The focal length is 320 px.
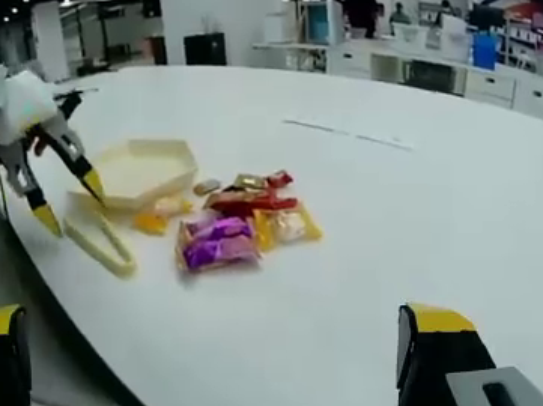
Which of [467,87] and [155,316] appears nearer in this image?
[155,316]

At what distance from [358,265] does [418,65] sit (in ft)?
10.964

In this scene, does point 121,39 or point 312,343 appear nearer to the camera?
point 312,343

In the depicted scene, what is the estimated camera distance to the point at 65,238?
0.344 m

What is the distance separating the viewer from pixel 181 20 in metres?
2.975

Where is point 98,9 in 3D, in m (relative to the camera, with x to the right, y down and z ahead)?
(-3.001, -3.486, 4.324)

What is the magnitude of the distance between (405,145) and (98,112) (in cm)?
87.8

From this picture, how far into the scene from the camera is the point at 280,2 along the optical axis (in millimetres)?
3215

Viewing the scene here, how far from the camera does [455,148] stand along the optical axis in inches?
22.72

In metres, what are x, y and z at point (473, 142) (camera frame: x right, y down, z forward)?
(0.463, -0.120, 0.606)

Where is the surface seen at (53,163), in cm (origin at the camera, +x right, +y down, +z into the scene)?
(-44.8, -7.6, 54.4)

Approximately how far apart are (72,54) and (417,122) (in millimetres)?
6083

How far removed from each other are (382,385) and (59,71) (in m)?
6.367

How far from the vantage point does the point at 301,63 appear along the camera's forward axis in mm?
3556

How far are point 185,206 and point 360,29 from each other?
3.650 metres

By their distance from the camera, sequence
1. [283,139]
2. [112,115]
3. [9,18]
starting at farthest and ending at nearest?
[9,18] → [112,115] → [283,139]

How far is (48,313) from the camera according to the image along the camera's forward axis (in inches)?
10.23

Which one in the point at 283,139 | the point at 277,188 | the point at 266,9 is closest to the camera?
the point at 277,188

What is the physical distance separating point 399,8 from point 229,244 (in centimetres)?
703.2

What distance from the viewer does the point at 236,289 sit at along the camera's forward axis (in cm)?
29.2

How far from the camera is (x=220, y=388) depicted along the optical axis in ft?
0.671

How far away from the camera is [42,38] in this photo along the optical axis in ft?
13.314
